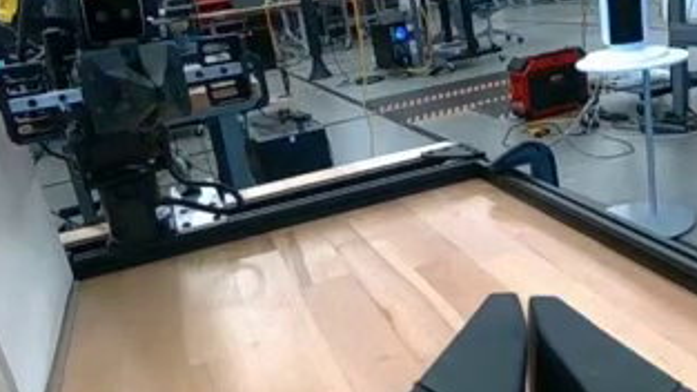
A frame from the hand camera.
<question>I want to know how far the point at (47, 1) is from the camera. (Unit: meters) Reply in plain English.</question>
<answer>The camera sees the point at (47, 1) at a depth of 0.585 meters.</answer>
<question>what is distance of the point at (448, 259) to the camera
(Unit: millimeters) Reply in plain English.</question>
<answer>The distance between the lens and the point at (448, 259) is 630 millimeters.</answer>
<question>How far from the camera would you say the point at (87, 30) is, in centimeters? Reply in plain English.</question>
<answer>The depth of the point at (87, 30) is 55.6 centimeters.</answer>
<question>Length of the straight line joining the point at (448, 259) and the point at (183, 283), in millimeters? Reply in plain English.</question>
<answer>Measured point to point, the point at (448, 259) and the point at (183, 283) are 246 millimeters apart.</answer>
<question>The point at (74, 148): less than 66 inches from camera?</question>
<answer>Yes</answer>
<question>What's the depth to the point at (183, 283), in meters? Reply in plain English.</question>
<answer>Relative to the camera, the point at (183, 283) sits at a depth of 0.689 meters.</answer>
